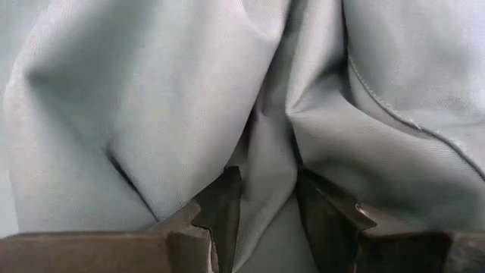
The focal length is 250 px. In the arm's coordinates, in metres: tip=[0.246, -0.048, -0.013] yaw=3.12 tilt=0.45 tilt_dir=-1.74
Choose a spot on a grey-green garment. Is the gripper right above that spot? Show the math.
Grey-green garment: pixel (267, 144)
Where the gripper would land: (267, 181)
Gap right in the picture ≈ -0.001 m
Gap up in the picture ≈ 0.016 m
Picture right, in the arm's axes = (cos(yaw), sin(yaw)) = (cos(3.12), sin(3.12)) = (-1.000, 0.022)
Picture up, in the arm's axes = (-sin(yaw), cos(yaw)) = (-0.022, -1.000)
Move = gap right * picture right + gap up * picture up = -0.001 * (-1.000, 0.022) + 0.016 * (-0.022, -1.000) = (0.001, -0.016) m
New position = tip + move = (0.246, -0.048) + (0.001, -0.016) = (0.247, -0.064) m
Length of the move = sqrt(0.001^2 + (-0.016)^2) = 0.016 m
Lined up (within 0.02 m)? 0.016 < 0.02, so yes
